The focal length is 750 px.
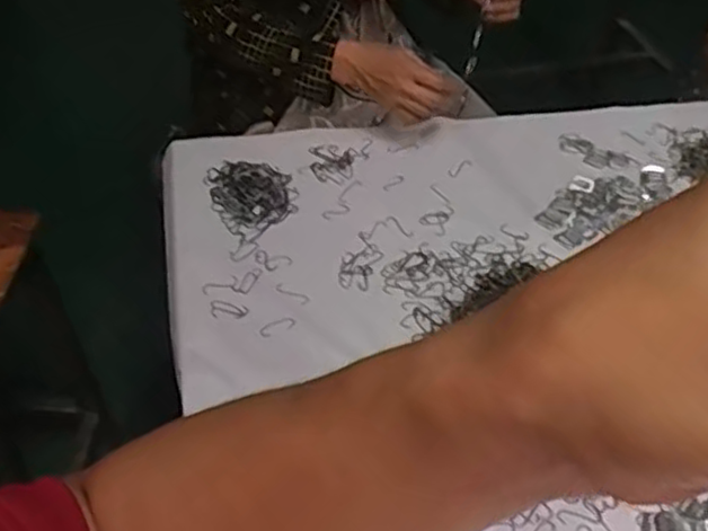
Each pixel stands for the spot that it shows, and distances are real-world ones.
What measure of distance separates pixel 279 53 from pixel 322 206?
0.763 ft

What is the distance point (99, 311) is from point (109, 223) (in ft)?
0.673

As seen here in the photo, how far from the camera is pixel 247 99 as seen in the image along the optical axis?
1182 millimetres

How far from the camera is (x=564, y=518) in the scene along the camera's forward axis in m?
0.660

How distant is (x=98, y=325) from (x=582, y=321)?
4.905 feet

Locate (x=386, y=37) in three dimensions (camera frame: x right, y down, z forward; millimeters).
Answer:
(48, -346, 1134)

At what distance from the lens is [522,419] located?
5.74 inches

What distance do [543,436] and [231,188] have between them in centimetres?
79.6

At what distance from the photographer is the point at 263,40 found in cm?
98.9

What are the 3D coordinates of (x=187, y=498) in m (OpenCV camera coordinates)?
(-0.053, 0.074, 0.241)

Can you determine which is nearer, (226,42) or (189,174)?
(189,174)

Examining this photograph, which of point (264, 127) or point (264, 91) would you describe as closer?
point (264, 127)

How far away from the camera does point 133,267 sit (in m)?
1.501

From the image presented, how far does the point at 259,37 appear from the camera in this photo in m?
0.988

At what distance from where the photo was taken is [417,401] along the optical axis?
16.7 cm

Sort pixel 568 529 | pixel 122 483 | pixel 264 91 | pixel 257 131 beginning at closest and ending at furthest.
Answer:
pixel 122 483 < pixel 568 529 < pixel 257 131 < pixel 264 91

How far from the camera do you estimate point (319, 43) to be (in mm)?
952

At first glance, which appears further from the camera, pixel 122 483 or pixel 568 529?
pixel 568 529

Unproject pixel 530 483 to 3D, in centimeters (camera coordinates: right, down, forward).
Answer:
(3.7, 4.5, 16.4)

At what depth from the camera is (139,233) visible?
1456mm

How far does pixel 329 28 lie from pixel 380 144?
237 mm

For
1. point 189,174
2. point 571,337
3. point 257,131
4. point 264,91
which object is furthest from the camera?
point 264,91

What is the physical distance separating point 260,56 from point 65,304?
2.364 feet
